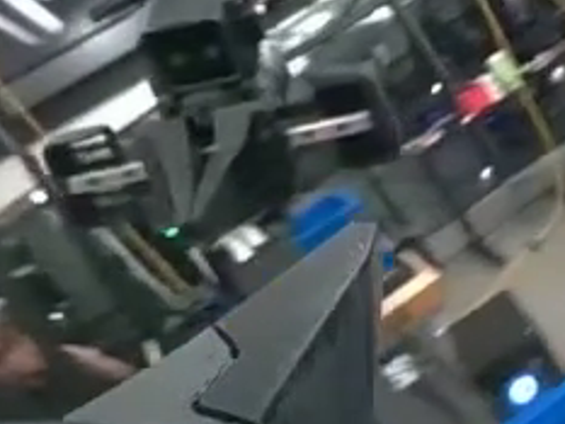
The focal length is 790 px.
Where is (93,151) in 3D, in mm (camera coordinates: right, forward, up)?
(-100, 468, 35)

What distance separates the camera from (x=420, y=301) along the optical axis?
174.0 cm

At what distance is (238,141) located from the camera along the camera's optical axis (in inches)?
16.08

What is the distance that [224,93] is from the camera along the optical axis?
0.445 meters

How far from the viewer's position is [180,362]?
7.4 centimetres

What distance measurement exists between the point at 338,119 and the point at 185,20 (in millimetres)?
96

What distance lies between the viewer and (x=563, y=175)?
16.105 ft

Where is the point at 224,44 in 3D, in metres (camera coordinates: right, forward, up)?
(-0.030, 0.432, 0.089)

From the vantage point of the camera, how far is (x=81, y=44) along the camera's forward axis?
16.120 ft

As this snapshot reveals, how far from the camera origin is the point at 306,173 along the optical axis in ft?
1.727

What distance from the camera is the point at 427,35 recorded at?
16.333ft

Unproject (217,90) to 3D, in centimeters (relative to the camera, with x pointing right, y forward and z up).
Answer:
(-3.4, 44.8, 6.7)

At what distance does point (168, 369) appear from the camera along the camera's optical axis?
0.073 metres
